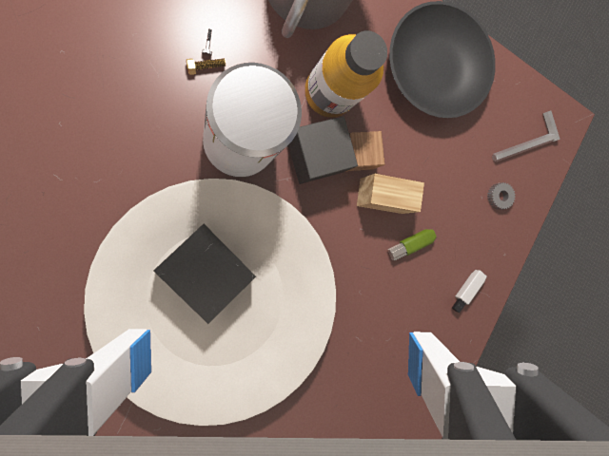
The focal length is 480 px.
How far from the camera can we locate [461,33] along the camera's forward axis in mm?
490

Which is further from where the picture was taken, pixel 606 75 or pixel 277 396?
pixel 606 75

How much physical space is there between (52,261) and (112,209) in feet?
0.213

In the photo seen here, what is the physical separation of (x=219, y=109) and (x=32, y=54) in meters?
0.204

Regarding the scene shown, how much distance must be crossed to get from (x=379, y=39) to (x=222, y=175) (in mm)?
181

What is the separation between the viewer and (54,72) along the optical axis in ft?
1.359

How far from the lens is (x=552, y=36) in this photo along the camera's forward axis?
147.1 cm

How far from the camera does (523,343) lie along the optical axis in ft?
4.691

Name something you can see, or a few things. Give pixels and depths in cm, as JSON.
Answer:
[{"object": "bottle", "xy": [346, 73], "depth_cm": 38.0}, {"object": "can", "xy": [249, 118], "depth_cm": 32.9}, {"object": "cube", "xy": [367, 150], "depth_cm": 44.3}, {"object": "plate", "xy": [246, 332], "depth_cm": 44.3}, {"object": "plug", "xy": [412, 244], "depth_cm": 47.3}, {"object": "block", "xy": [205, 274], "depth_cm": 40.2}]

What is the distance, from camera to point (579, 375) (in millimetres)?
1472

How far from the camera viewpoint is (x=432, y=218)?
1.613 feet

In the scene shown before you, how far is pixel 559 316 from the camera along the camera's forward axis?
1.460 meters

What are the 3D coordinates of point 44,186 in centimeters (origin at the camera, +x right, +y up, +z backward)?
(-22.0, 3.5, -41.1)

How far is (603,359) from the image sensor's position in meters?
1.494

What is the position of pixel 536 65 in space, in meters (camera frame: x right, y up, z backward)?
(0.710, 0.500, -1.456)

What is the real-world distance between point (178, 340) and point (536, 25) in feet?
4.932
